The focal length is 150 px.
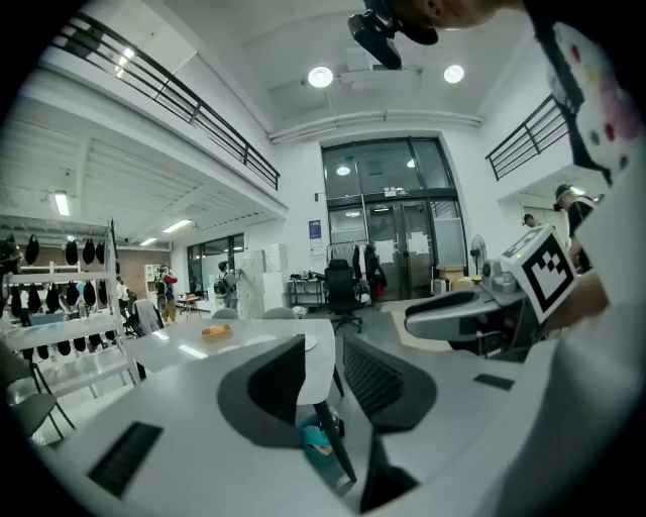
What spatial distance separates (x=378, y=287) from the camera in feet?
9.57

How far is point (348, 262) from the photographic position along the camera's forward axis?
3.31 m

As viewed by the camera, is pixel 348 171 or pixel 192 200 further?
pixel 348 171

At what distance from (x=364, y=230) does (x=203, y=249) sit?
533.0 cm

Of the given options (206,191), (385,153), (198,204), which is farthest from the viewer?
(385,153)

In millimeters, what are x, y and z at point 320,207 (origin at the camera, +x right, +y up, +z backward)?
(-67, 1220, -3523)

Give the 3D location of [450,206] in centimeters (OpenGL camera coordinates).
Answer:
(326.8, 133.0, -309.4)

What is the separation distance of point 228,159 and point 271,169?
1.86 m

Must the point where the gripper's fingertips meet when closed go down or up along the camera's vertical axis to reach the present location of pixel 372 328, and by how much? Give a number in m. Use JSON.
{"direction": "down", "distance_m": 1.019}

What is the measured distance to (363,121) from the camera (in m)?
3.03

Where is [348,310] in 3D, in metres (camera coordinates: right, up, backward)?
(0.362, -0.745, -2.067)

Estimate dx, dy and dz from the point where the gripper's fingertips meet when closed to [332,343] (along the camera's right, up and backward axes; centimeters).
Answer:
(3.3, -32.2, -49.9)

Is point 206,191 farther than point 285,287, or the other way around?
point 285,287

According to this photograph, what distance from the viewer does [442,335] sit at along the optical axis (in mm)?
121

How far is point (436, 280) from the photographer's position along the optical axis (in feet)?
8.55

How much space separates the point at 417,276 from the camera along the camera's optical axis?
3.17 metres

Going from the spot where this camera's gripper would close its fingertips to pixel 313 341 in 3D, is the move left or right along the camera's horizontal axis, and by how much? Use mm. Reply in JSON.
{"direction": "left", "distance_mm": 52}

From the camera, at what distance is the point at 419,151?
327.3cm

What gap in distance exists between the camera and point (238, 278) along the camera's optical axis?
3.46 m

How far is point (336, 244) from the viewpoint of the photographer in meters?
3.39

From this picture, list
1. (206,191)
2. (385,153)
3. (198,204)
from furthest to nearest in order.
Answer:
(385,153), (198,204), (206,191)

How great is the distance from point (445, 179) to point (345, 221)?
305.1 cm

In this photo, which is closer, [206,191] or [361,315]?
[206,191]

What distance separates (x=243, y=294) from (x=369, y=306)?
300.2 cm

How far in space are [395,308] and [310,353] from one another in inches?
110.09

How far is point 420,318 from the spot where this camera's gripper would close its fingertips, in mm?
101

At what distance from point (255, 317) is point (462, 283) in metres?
4.55
